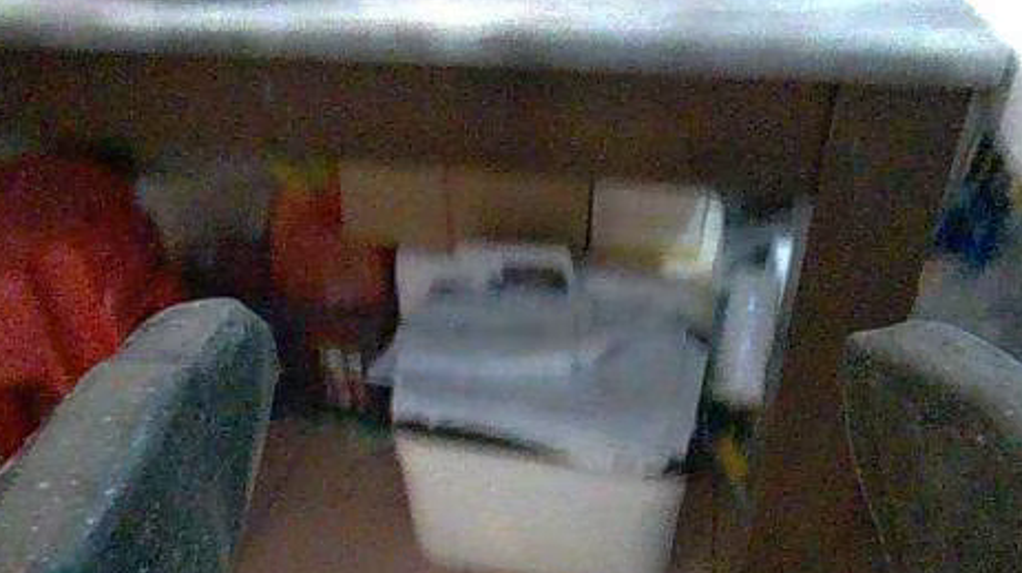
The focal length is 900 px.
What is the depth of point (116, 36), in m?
0.520
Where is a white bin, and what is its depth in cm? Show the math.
Position in the image: (492, 507)
Opposite edges: (410, 496), (672, 540)
Apparent size = √((672 - 410)² + (540 - 496)²) = 266 px
Actual size ≈ 29.7 cm
Distance from the camera = focal length × actual size / apparent size = 900 × 29.7 / 266 = 100.5 cm
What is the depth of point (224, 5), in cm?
51.9
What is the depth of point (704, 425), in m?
1.047
